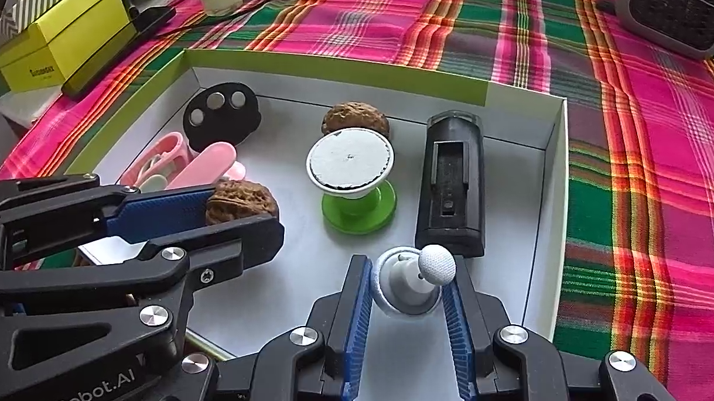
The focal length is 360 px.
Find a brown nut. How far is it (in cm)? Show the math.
Pixel: (355, 112)
Edges: (324, 117), (388, 121)
Size in the image = √((388 − 324)² + (121 − 117)²) = 64 px
Physical size ≈ 3.0 cm
Distance from the camera = focal length × physical size / size in the image = 360 × 3.0 / 64 = 16.9 cm
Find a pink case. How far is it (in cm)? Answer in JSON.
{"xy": [170, 155], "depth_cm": 16.2}
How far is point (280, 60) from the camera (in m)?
0.19
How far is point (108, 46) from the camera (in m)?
0.30
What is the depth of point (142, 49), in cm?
29.6
